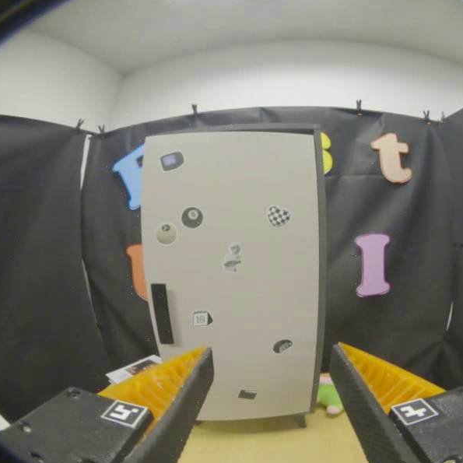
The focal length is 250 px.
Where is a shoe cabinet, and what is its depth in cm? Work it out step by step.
Position in the image: (234, 271)
Endpoints: (144, 275), (323, 273)
Apparent size = sqrt((323 - 144)^2 + (275 - 273)^2) = 179 px
Real size ≈ 33.2 cm
Depth = focal length * real size / apparent size = 250 * 33.2 / 179 = 46.4 cm
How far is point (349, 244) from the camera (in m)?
1.01
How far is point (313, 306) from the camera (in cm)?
46.5
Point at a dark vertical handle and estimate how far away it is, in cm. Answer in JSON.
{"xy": [160, 313], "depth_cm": 42.6}
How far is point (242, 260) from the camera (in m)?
0.44
